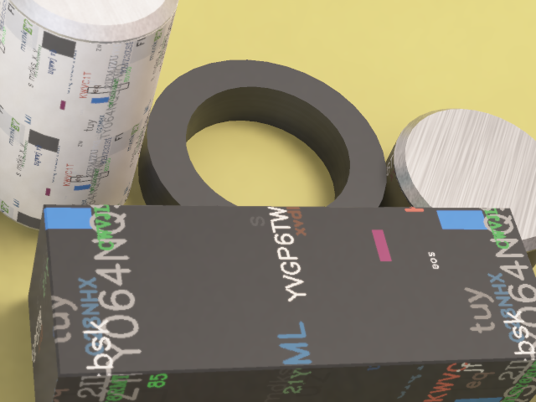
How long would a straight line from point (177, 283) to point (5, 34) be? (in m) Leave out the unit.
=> 0.109
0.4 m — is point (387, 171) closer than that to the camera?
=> no
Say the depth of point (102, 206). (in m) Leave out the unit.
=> 0.437
